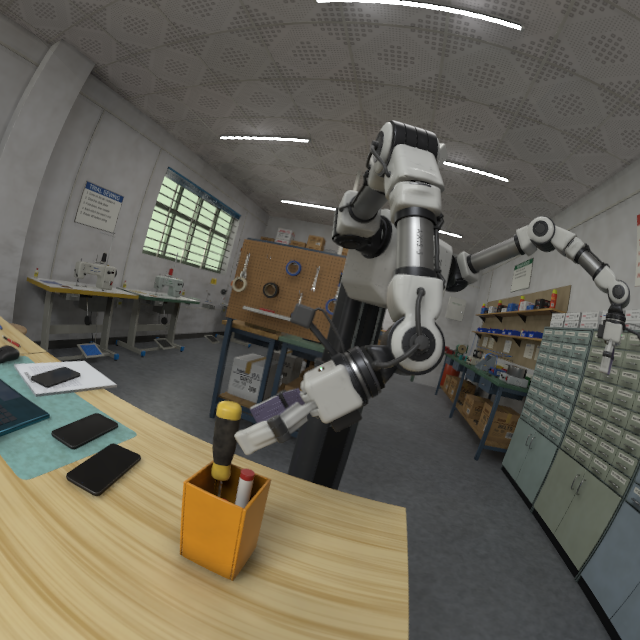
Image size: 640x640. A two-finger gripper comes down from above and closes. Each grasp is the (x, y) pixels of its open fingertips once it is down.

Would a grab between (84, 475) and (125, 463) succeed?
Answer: No

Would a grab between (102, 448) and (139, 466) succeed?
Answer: No

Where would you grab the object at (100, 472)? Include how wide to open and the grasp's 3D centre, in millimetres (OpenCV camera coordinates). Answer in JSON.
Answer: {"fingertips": [[93, 454], [130, 474]], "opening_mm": 89, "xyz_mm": [-368, 254, 439]}

